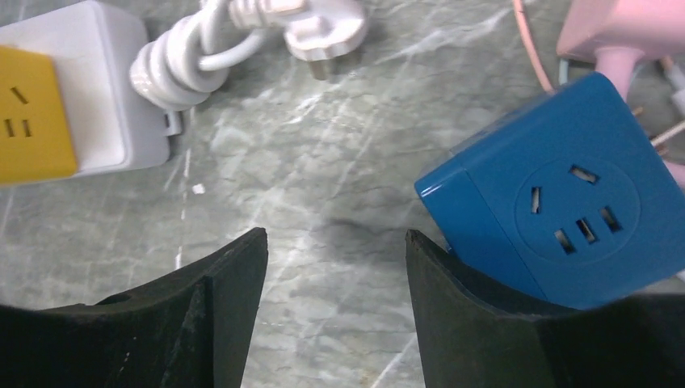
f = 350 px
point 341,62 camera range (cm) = 16.5
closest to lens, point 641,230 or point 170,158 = point 641,230
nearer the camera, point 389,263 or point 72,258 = point 389,263
